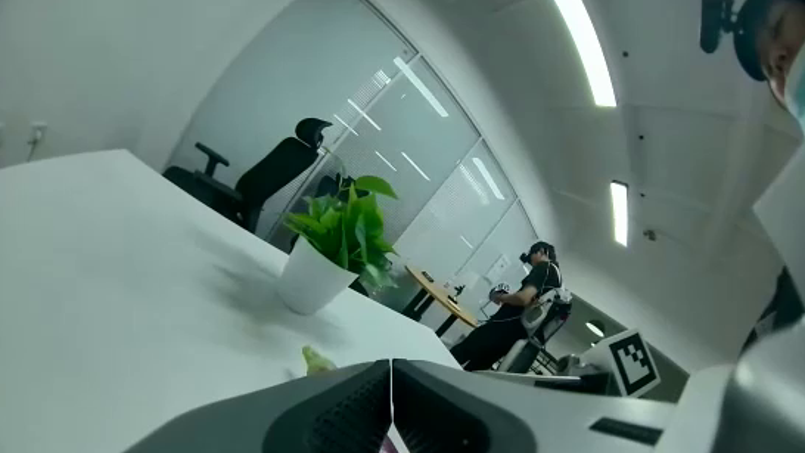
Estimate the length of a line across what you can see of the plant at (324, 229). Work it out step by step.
True size: about 12.2 cm
Edge pixels: (289, 228), (382, 231)
Size in pixels = sqrt((382 - 289)^2 + (231 - 228)^2) = 93 px
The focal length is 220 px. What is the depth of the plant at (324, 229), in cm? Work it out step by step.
Depth = focal length * true size / size in pixels = 220 * 12.2 / 93 = 28.9 cm
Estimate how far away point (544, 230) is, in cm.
332.5
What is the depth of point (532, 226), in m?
3.146
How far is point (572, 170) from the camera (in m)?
2.472
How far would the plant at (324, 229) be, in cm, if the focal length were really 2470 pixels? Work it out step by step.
Depth = focal length * true size / size in pixels = 2470 * 12.2 / 93 = 324.0 cm
